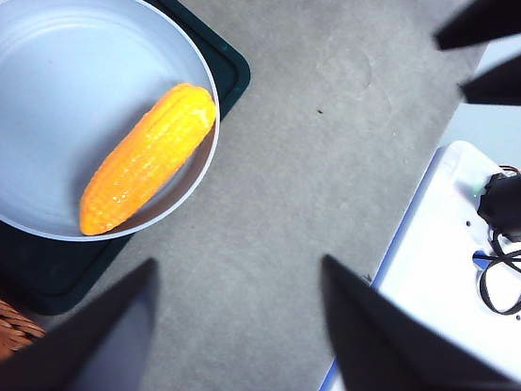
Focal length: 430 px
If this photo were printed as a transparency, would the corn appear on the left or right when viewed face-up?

left

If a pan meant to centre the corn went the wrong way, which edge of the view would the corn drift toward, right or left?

left

